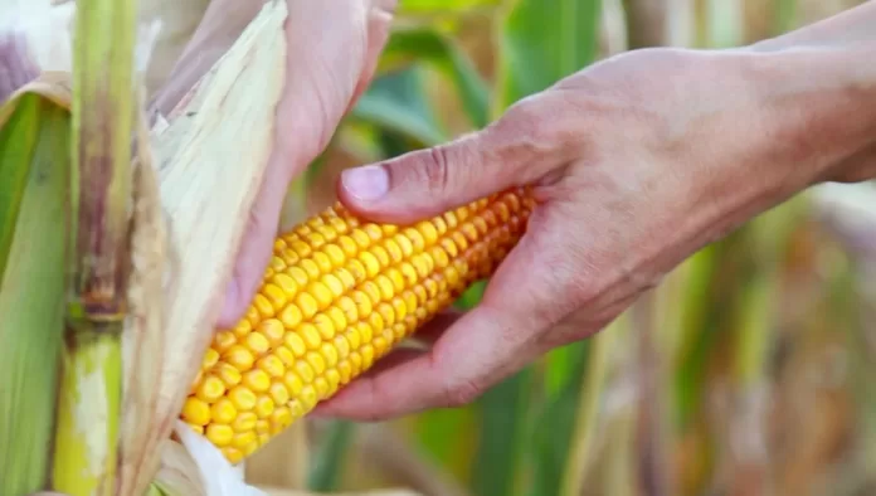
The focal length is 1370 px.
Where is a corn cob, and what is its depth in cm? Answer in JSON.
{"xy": [340, 312], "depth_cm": 46.6}
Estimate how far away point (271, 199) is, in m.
0.443
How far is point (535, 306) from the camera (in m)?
0.529
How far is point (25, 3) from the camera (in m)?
0.479
